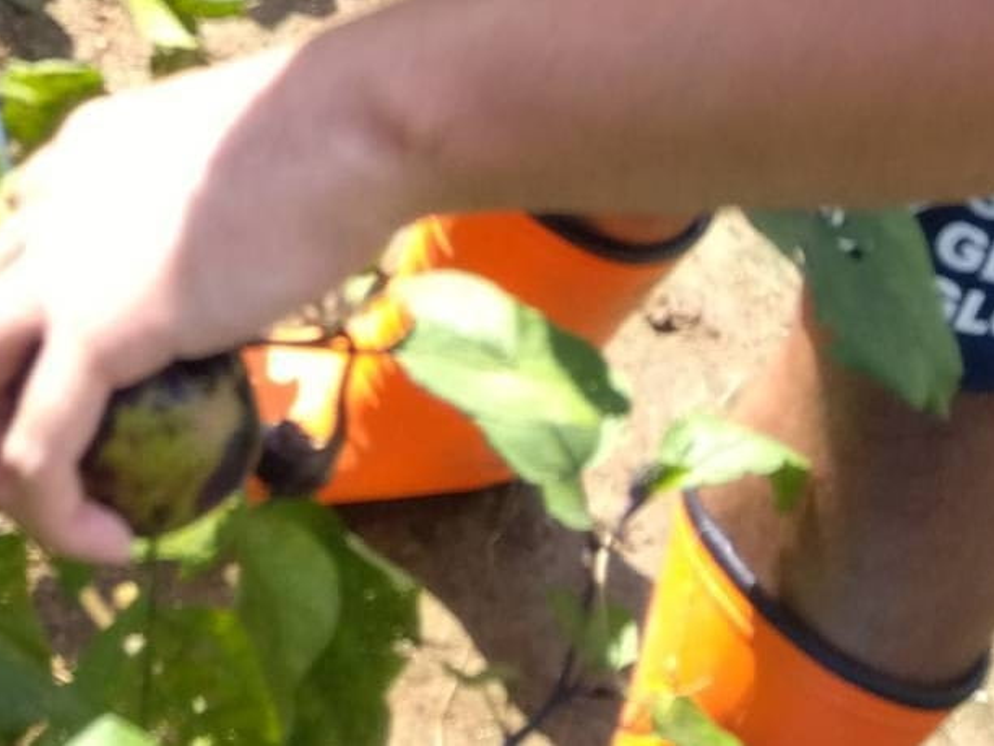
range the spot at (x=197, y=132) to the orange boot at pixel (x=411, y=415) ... 684 millimetres
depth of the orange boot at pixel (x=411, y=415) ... 1592 millimetres
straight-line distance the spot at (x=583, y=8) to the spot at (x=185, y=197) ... 140 millimetres
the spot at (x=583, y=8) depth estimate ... 939 millimetres
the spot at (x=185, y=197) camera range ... 923 millimetres
